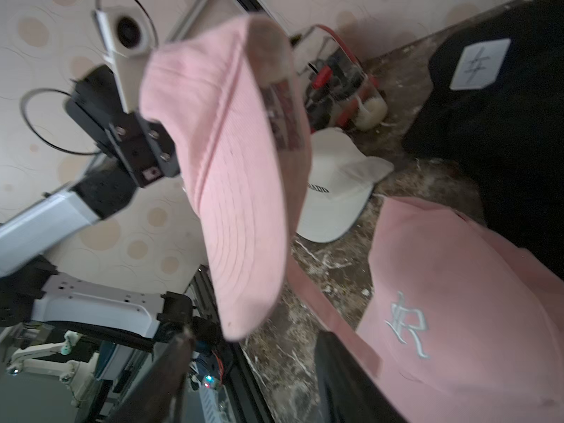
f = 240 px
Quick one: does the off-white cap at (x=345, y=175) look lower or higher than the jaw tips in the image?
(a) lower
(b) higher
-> (b)
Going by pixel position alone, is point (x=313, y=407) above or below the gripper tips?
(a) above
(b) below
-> (b)
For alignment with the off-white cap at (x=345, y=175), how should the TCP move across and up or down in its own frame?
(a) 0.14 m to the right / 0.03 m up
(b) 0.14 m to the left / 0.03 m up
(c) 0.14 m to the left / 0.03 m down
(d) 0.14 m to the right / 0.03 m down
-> (d)
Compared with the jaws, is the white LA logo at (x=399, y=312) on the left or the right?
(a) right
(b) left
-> (a)
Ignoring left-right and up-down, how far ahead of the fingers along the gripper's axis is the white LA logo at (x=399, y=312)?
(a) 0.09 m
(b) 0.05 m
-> (a)
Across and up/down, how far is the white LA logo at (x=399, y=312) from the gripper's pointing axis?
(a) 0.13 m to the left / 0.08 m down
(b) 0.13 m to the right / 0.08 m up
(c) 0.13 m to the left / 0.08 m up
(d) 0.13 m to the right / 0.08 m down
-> (d)
